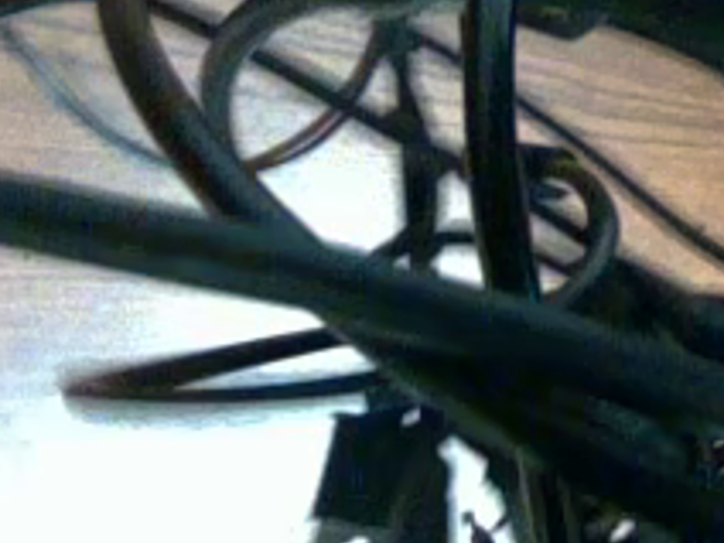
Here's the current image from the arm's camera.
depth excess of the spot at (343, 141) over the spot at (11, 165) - 5.8 cm
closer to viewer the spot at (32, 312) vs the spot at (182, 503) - The spot at (32, 312)
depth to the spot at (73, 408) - 40.9 cm
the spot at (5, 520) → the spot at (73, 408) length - 4.5 cm
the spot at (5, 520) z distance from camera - 41.3 cm
